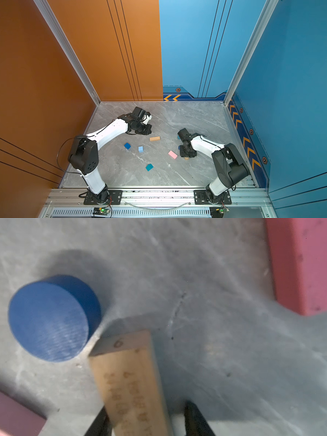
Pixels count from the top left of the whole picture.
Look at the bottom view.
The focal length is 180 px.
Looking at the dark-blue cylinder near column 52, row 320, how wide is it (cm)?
About 2.9 centimetres
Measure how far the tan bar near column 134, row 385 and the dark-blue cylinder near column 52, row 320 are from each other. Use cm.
About 3.9 centimetres
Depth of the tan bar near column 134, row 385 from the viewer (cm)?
About 7.4 centimetres
